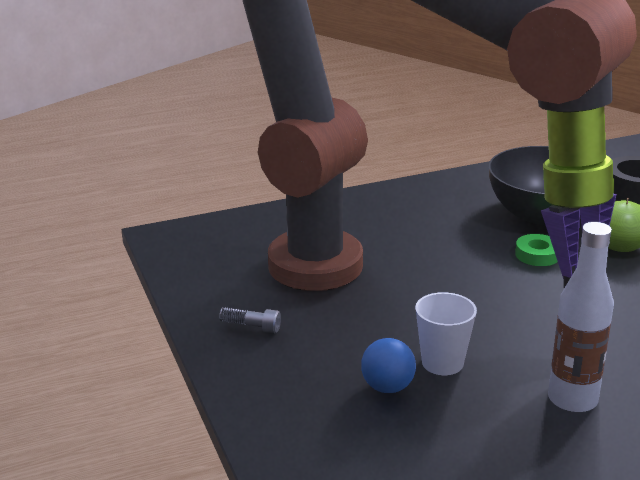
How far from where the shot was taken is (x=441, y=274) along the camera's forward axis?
141.5 centimetres

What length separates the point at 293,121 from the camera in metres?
1.283

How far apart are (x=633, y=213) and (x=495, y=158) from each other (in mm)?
261

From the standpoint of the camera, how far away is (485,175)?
67.78 inches

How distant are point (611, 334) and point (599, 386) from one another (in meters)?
0.163

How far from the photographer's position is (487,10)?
1080mm

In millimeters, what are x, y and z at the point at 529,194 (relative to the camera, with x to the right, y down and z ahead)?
(325, -71, 1476)

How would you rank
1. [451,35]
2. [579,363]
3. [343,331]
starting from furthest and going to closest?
1. [451,35]
2. [343,331]
3. [579,363]

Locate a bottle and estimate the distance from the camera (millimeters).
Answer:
(583, 326), 1074 millimeters

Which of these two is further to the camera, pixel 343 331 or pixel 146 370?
pixel 146 370

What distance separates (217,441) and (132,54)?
403.8cm

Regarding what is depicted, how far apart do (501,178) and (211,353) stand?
632 mm

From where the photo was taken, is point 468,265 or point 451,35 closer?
point 468,265

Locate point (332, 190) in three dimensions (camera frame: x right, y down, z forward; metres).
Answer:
(0.018, -0.070, 1.341)

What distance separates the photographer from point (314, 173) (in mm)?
1284

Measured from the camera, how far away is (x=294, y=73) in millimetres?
1269

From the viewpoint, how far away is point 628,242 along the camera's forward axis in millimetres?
1429

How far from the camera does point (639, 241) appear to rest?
143.2cm
